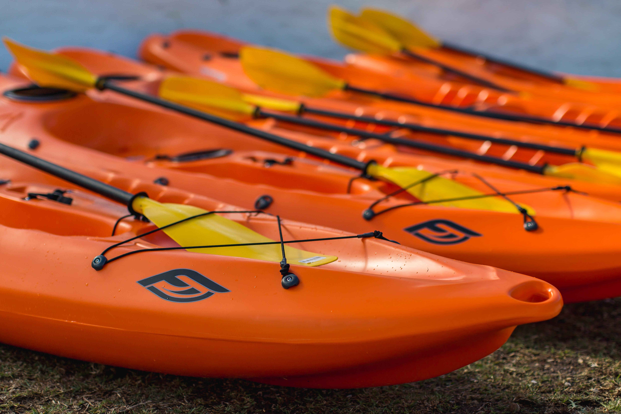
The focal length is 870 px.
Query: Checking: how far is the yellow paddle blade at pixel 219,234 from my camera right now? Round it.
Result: Approx. 1.8m.
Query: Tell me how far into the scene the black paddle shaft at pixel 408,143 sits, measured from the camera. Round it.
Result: Approx. 2.5m.
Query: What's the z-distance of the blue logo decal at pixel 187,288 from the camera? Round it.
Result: Approx. 1.7m.
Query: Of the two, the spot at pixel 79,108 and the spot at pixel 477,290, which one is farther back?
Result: The spot at pixel 79,108.
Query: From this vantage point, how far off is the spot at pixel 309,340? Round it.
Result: Approx. 1.6m.
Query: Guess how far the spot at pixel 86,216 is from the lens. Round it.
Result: Approx. 1.9m.
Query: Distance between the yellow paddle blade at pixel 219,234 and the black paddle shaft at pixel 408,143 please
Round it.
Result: Approx. 0.9m.
